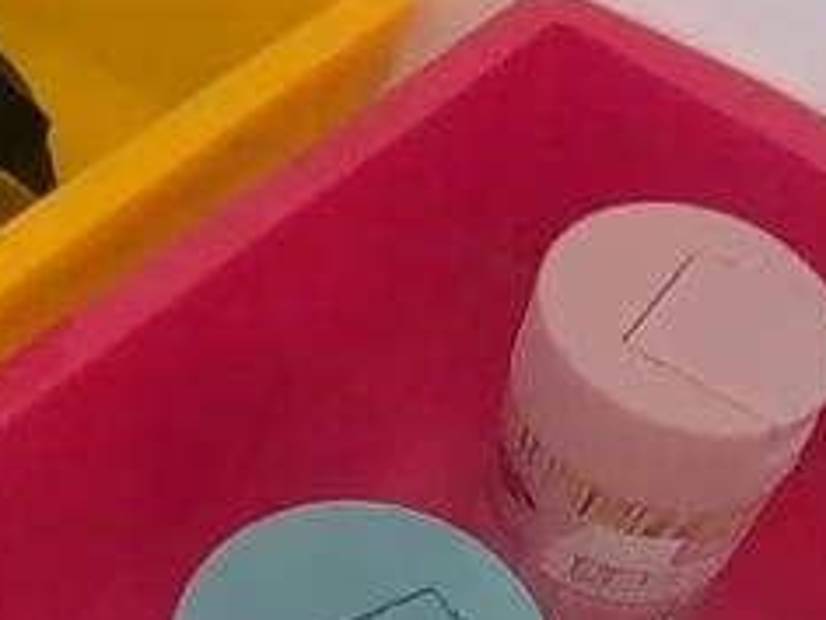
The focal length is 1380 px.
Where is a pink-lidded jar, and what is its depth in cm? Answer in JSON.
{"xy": [680, 352], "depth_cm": 21.1}
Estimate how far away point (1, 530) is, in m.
0.219
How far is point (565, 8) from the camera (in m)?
0.286
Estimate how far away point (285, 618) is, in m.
0.172
